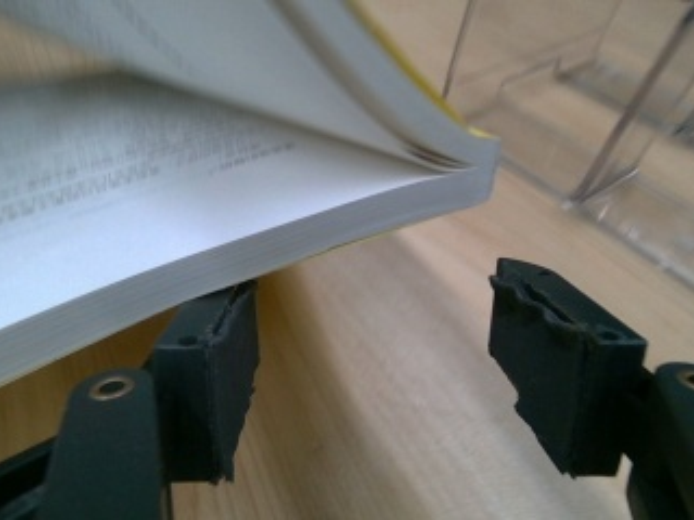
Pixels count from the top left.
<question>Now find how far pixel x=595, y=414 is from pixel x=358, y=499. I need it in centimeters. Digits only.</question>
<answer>7</answer>
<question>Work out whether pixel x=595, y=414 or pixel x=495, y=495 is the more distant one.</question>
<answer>pixel x=495, y=495</answer>
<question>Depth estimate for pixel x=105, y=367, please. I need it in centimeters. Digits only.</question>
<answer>13</answer>
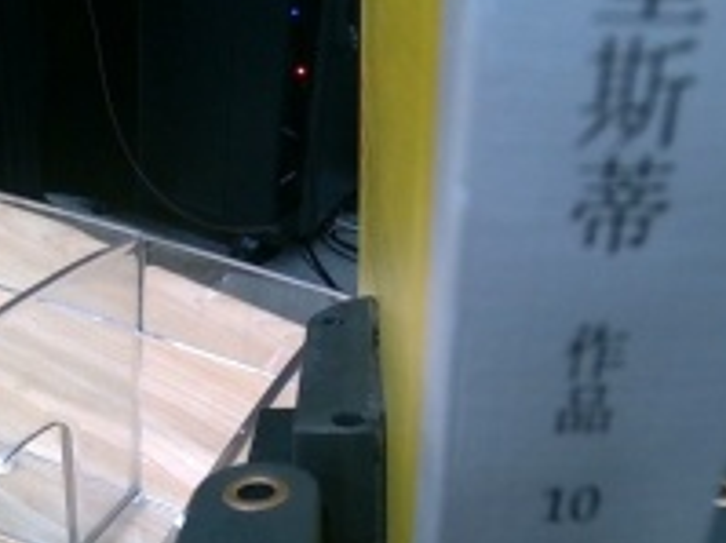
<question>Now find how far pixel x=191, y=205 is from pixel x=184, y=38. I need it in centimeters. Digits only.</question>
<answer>35</answer>
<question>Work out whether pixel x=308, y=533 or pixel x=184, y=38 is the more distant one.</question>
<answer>pixel x=184, y=38</answer>
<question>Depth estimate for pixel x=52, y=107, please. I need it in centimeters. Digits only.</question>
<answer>153</answer>
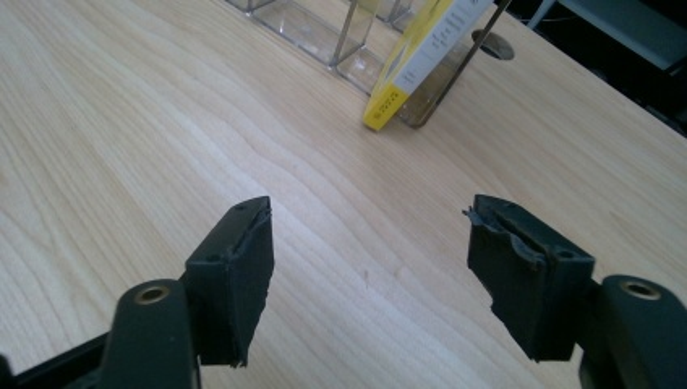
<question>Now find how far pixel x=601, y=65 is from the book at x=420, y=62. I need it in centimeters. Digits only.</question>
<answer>205</answer>
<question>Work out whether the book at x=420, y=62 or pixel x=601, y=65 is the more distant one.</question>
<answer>pixel x=601, y=65</answer>
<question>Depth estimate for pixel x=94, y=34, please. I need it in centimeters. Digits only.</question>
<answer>22</answer>
